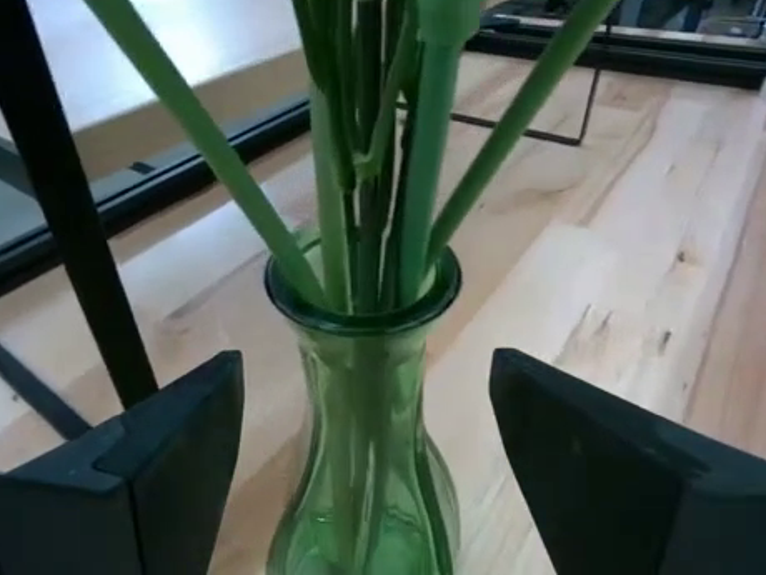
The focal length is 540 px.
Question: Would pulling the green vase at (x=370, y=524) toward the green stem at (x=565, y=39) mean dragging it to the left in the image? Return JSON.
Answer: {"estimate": "no"}

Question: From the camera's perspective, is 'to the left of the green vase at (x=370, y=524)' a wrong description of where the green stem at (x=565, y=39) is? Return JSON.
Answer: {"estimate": "yes"}

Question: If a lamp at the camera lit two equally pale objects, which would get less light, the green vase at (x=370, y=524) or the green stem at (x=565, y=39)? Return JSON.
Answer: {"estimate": "the green vase"}

